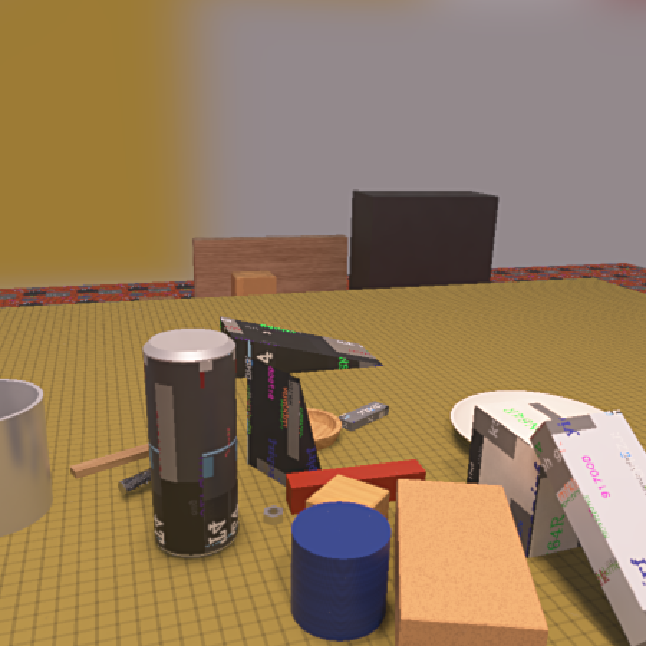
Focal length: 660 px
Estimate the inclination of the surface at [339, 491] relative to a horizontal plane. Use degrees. 0
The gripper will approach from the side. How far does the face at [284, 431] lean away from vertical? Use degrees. 0
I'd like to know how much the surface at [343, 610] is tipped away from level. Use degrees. 90
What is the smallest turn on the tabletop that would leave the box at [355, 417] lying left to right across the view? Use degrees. 47
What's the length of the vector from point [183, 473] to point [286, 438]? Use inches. 4
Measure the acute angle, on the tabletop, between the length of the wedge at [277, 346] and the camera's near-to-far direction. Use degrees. 72
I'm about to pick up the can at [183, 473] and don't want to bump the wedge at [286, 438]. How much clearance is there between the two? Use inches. 2
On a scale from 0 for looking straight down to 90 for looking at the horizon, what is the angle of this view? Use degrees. 74
